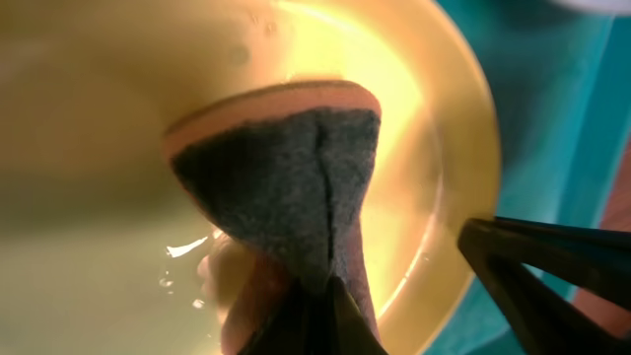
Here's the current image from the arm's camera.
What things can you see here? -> I can see a pale yellow dish, a dark sponge-like piece with an orange-brown edge, black gripper fingers, a turquoise surface and a bit of something white in the corner.
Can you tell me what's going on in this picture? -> A black gripper is pressing a squeezed, sponge-like piece with a dark face and orange-brown edge against a shiny, pale yellow round dish.
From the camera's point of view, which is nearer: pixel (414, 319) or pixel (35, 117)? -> pixel (35, 117)
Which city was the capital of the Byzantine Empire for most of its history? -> Constantinople, which is now Istanbul, was its capital.
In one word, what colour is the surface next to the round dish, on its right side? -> Turquoise
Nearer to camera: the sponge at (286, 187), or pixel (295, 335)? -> pixel (295, 335)
